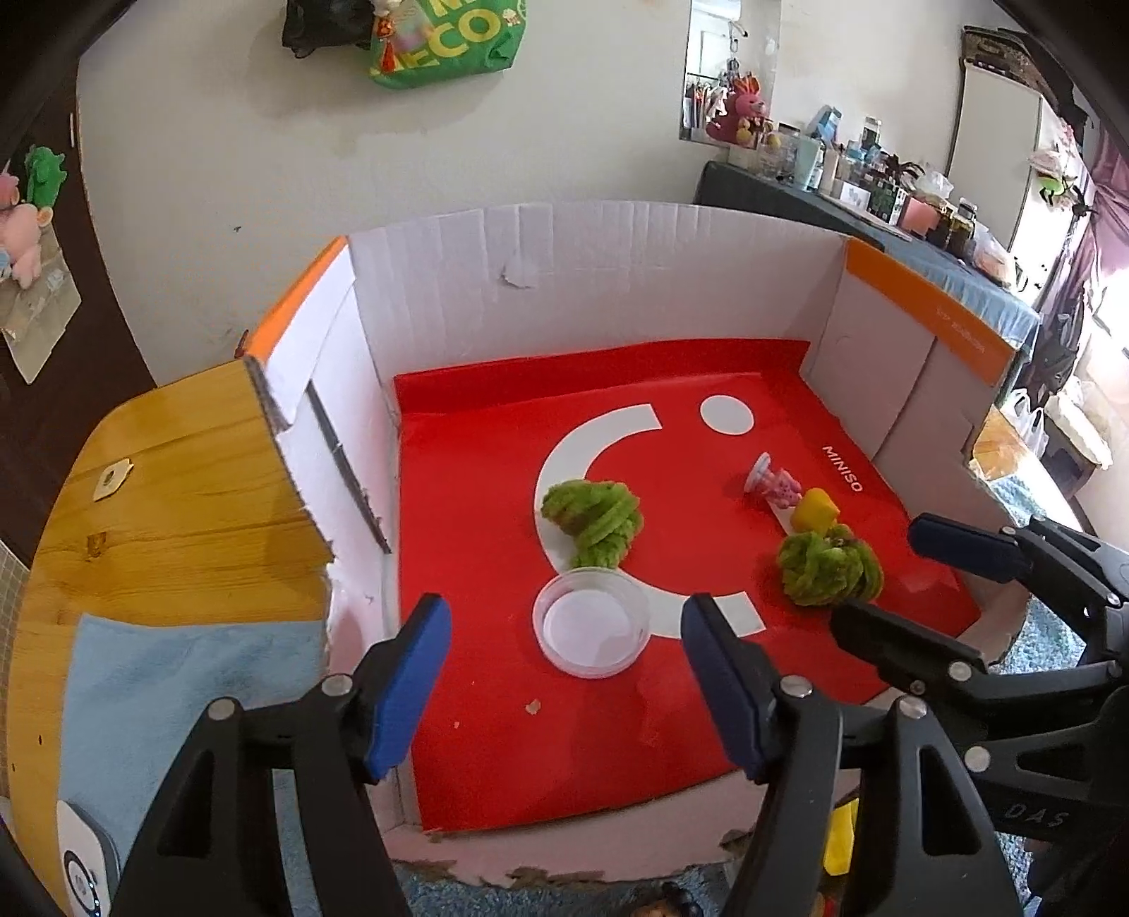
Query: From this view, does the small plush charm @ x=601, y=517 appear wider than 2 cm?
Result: Yes
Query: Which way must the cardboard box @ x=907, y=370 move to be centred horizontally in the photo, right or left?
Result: left
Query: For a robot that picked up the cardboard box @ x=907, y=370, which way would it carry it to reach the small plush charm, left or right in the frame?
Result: left
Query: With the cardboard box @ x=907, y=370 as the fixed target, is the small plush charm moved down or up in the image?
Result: up
